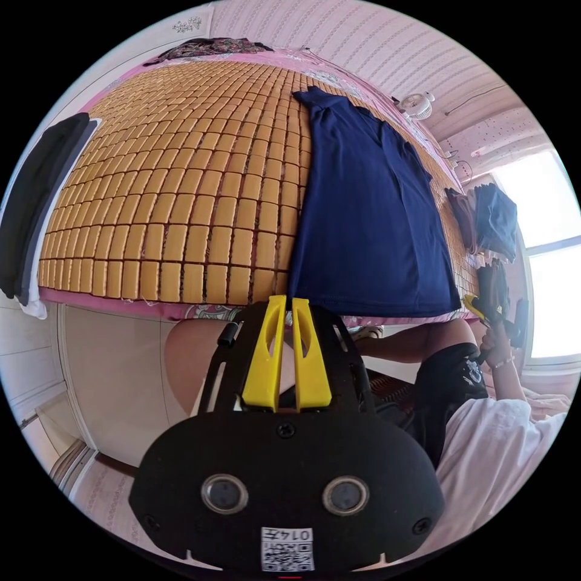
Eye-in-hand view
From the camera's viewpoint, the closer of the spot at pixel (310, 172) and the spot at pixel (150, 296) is the spot at pixel (150, 296).
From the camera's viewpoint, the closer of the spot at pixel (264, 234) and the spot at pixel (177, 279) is the spot at pixel (177, 279).
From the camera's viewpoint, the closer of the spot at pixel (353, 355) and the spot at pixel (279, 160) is the spot at pixel (353, 355).
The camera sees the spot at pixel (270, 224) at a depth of 0.16 m.
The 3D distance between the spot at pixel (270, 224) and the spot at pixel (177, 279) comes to 0.11 m.
